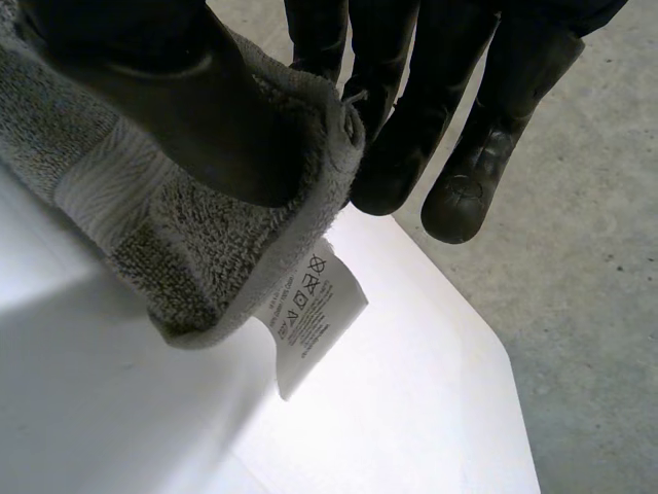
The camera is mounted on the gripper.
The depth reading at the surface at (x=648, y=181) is five hundred sixty-seven millimetres.
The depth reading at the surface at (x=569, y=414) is six hundred ninety-three millimetres.
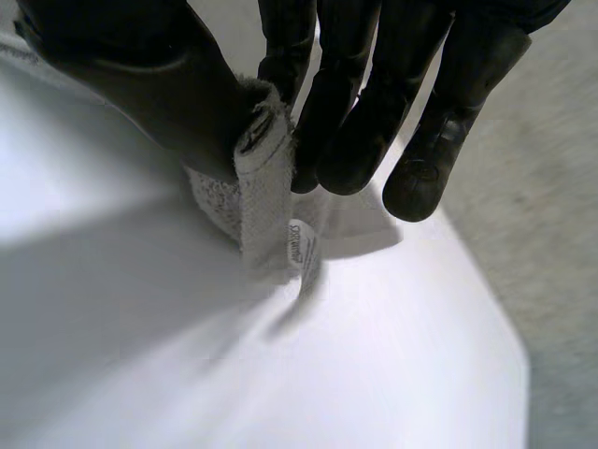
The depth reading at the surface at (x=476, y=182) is five hundred seventy-seven millimetres.
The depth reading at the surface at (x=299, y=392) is two hundred thirty-seven millimetres.
